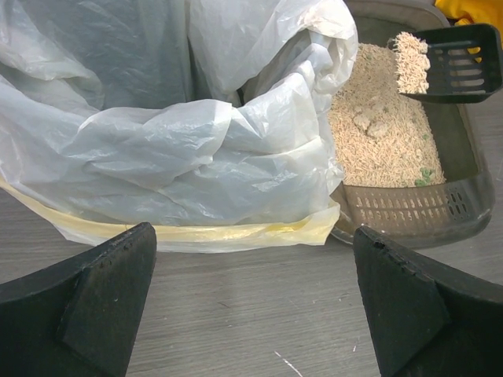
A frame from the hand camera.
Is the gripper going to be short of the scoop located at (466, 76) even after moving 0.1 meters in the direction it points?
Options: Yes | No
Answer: Yes
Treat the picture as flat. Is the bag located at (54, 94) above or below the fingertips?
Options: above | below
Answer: above
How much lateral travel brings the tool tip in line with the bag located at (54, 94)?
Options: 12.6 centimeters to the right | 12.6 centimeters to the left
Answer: 12.6 centimeters to the left
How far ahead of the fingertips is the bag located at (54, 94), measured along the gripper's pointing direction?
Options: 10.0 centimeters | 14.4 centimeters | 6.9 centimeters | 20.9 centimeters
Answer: 10.0 centimeters
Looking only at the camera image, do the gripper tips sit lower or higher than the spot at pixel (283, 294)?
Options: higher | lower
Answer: higher
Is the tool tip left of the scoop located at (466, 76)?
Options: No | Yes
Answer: Yes
